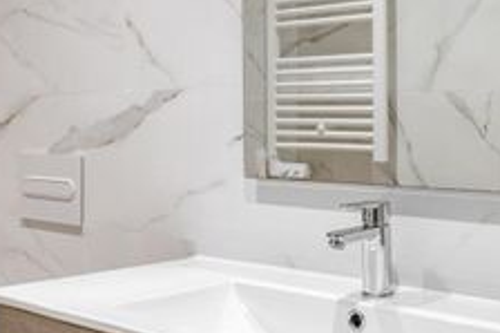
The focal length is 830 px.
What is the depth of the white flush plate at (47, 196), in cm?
197.6
